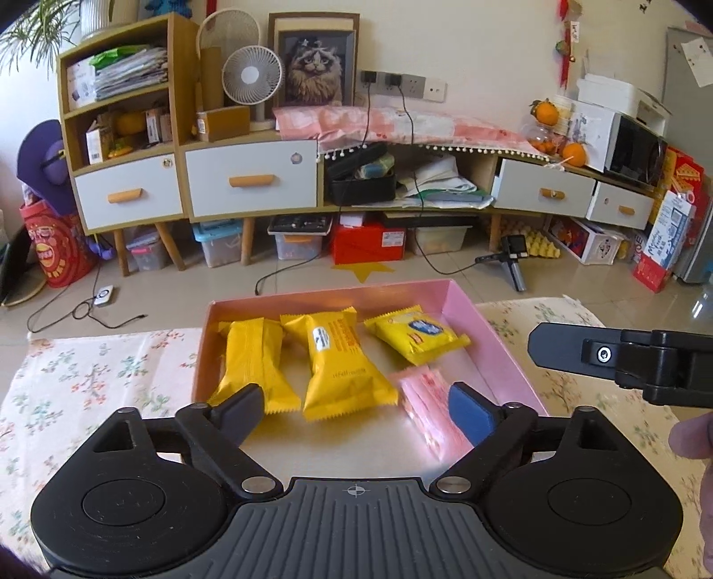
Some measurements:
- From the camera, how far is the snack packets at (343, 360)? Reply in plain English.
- In this image, the depth of the snack packets at (343, 360) is roughly 24.6 cm.
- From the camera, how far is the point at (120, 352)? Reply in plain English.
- In this image, the depth of the point at (120, 352) is roughly 29.2 cm.
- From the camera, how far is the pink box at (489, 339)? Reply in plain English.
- In this image, the depth of the pink box at (489, 339) is roughly 28.4 cm.
